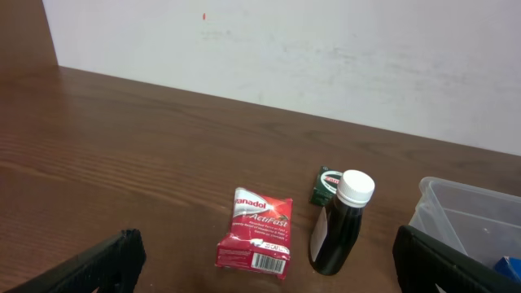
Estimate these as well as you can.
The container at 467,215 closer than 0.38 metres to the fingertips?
yes
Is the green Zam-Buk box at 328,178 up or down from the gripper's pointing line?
down
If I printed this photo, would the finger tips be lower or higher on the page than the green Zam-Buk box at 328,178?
lower
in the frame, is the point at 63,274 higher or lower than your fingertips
lower
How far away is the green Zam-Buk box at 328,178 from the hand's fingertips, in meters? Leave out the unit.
0.293
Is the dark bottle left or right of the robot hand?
right
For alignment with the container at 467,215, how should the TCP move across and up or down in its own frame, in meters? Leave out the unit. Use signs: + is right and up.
0.224, -0.120
